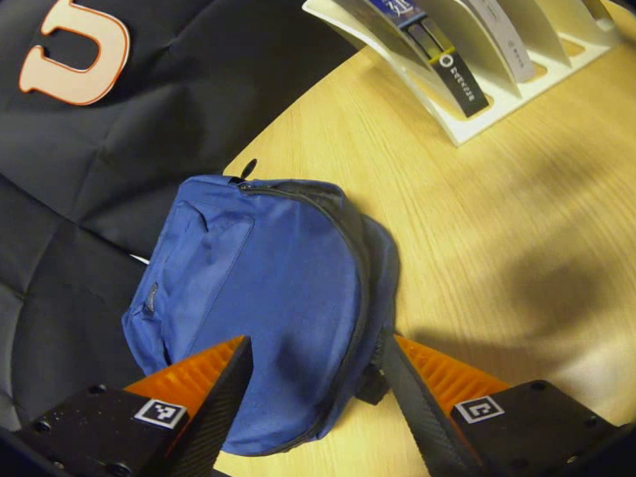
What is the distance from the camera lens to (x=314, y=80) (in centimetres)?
53.1

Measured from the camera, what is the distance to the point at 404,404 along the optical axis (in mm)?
103

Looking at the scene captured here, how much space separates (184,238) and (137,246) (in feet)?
1.916

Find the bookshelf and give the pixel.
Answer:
[536, 29]

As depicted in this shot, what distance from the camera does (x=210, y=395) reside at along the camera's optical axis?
86 millimetres

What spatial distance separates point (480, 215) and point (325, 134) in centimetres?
30.2

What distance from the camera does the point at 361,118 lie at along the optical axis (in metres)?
0.369

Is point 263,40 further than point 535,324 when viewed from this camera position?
Yes

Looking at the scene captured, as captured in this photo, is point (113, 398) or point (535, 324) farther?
point (535, 324)

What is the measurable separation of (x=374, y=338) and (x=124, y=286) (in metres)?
0.807

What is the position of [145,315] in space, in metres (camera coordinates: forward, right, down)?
(0.318, -0.234, 0.123)

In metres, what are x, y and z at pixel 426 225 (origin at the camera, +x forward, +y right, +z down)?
(0.230, 0.095, -0.012)

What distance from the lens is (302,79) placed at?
0.525 metres

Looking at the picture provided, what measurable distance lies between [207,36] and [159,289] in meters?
0.523

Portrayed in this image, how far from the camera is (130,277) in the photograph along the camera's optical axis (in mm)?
715

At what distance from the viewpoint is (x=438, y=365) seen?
0.346 feet

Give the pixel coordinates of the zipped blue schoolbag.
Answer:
[265, 291]

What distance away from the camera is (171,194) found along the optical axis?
705 mm

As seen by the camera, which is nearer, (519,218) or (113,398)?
(113,398)
